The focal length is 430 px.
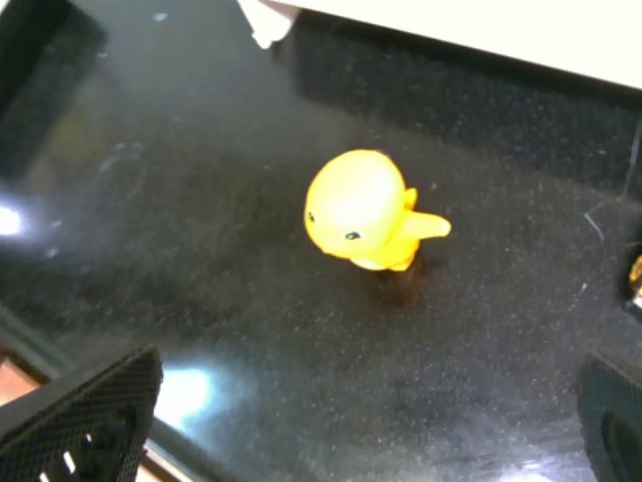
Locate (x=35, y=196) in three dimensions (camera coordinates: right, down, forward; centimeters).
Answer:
(-31.7, -5.0, 49.4)

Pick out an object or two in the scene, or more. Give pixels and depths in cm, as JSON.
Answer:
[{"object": "small orange duck toy", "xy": [371, 212], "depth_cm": 25.9}]

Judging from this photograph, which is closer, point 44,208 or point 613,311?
point 613,311

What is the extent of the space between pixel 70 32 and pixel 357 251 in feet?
1.786

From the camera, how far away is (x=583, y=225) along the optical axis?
1.125 feet

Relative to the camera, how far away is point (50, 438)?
0.069 metres

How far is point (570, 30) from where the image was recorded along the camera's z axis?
0.297 m

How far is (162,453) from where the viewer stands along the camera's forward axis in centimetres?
35.9

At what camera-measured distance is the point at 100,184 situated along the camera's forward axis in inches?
18.88

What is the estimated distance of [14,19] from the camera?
1.720 feet

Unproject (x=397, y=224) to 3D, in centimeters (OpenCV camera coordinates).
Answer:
(5.0, -1.1, 28.1)

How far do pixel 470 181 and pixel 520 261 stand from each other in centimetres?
8.4

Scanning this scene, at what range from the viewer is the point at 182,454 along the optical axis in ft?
1.172

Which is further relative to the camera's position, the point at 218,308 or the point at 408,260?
the point at 218,308

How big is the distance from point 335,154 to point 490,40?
169 mm

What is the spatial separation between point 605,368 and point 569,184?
32.1cm

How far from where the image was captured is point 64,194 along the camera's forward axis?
485mm

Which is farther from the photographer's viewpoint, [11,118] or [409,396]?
[11,118]
